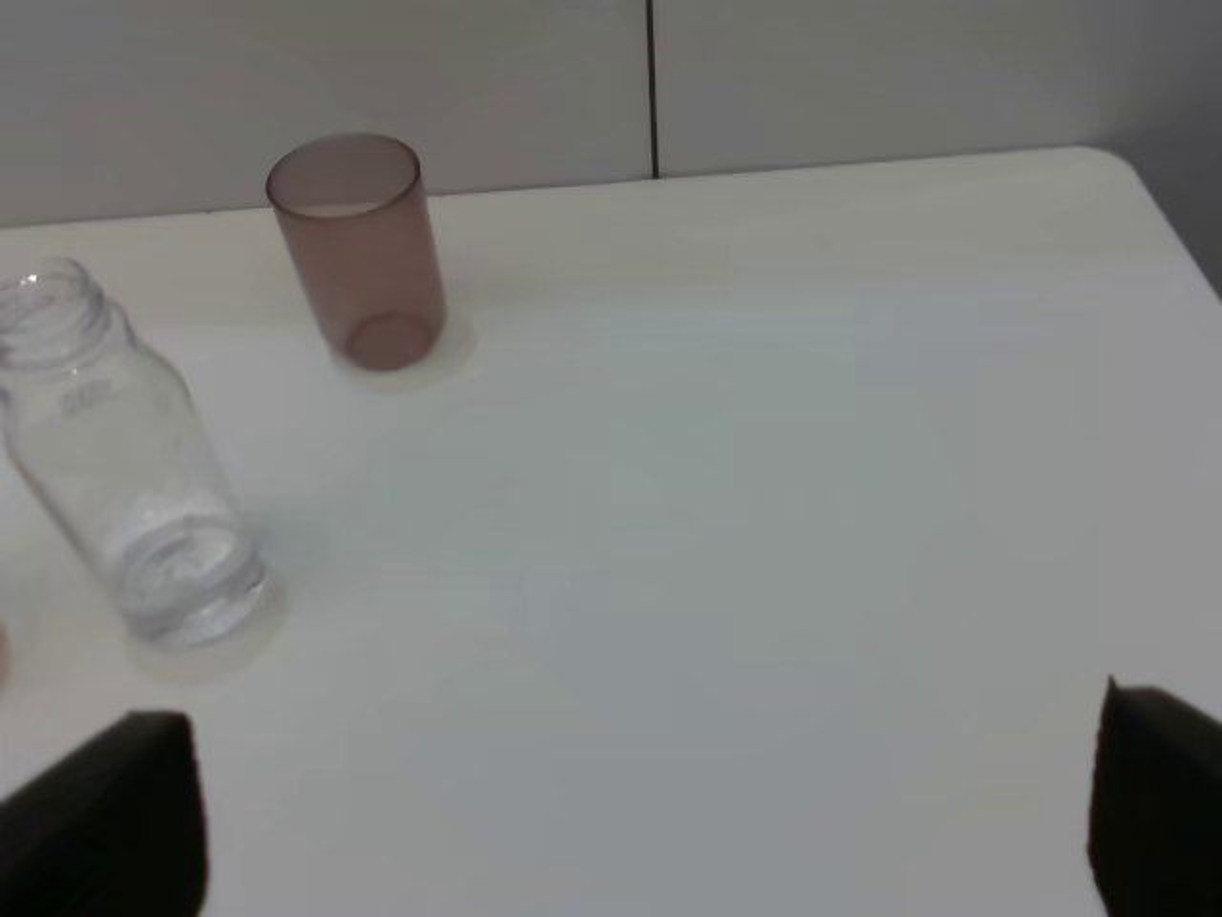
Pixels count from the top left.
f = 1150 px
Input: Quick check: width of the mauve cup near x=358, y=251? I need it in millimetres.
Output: 66
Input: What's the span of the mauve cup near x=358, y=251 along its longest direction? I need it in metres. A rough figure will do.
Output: 0.11
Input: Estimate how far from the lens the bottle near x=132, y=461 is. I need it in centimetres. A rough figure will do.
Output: 40
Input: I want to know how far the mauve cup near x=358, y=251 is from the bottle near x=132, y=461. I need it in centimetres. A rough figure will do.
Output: 17
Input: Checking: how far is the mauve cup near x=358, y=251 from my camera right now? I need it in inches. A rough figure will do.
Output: 21
